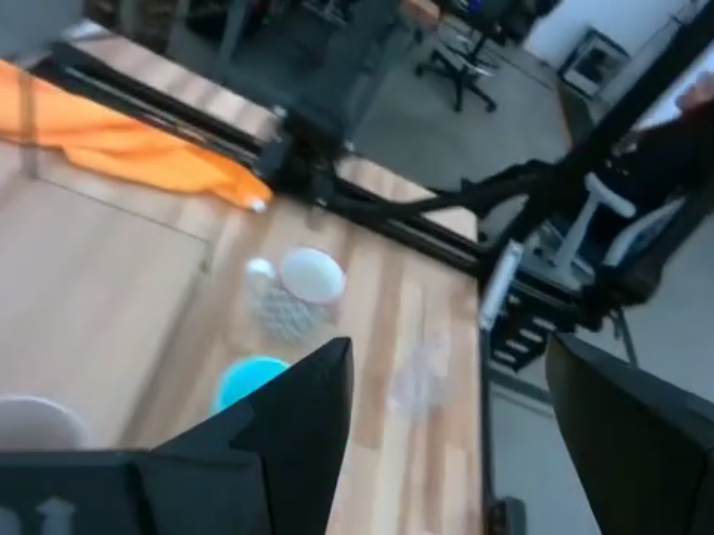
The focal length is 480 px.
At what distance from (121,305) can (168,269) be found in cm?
6.6

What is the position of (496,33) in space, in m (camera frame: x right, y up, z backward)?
(0.537, 0.902, -1.812)

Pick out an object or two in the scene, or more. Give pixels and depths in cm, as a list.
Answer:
- table [384, 327]: 69.3 cm

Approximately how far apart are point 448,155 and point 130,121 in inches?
86.33

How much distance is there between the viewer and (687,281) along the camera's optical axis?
3.100m

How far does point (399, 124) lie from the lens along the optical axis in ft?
8.708

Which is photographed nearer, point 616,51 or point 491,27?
point 491,27

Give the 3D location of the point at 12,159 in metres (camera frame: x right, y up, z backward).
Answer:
(-0.409, 0.129, -0.614)

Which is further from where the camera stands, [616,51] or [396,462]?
[616,51]

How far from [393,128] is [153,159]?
6.763 feet

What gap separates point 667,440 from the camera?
61mm

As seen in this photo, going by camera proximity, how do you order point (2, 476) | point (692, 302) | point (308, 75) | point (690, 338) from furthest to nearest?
point (692, 302) → point (690, 338) → point (308, 75) → point (2, 476)

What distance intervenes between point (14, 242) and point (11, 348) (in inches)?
4.69

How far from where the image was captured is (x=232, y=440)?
0.206ft

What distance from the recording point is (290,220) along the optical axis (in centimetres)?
74.9

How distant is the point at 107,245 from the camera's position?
1.778 feet

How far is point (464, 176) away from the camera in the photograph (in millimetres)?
2628

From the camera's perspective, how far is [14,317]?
0.460 meters
